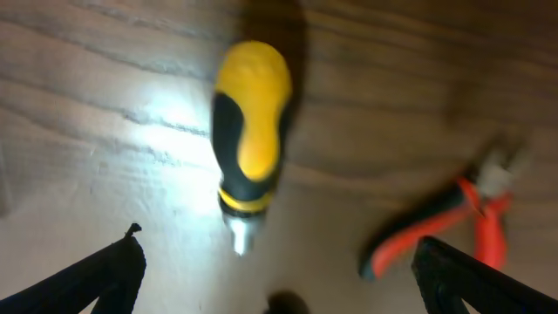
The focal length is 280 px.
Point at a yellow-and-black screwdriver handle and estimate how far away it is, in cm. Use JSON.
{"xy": [253, 86], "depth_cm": 9.3}
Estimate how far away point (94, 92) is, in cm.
12.4
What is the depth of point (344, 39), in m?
0.112
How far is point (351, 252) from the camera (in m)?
0.176
